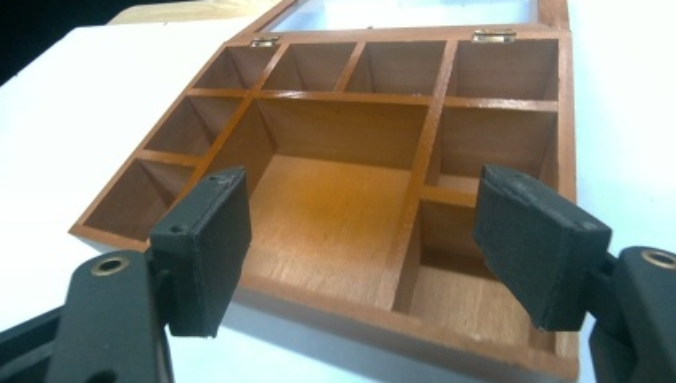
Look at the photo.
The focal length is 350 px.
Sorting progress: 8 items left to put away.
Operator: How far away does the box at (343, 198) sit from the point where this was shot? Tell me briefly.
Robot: Somewhere near 9.2 in.
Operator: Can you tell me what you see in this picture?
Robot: A brown wooden box divided into empty compartments sits on a white surface, with two black gripper fingers in the foreground.
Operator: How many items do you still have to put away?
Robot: 8 items
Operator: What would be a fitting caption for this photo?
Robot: A gripper poised over an empty compartmented wooden box.
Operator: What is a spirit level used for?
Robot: It is used to check whether a surface is level or upright.
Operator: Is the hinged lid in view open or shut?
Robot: The lid is open.
